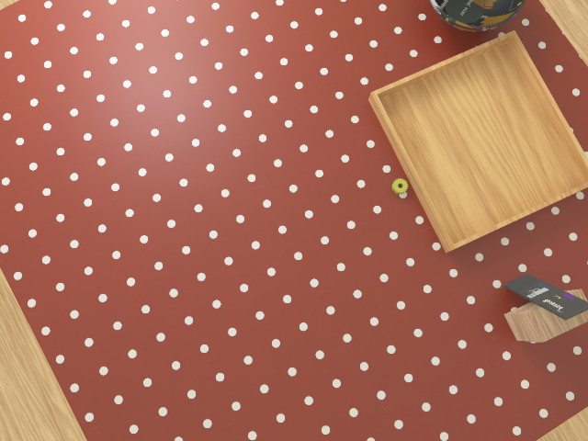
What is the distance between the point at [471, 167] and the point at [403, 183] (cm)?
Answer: About 11.0 centimeters
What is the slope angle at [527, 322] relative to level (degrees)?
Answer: About 89°
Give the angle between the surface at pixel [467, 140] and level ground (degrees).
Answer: About 0°
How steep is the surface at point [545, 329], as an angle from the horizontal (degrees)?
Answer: About 0°
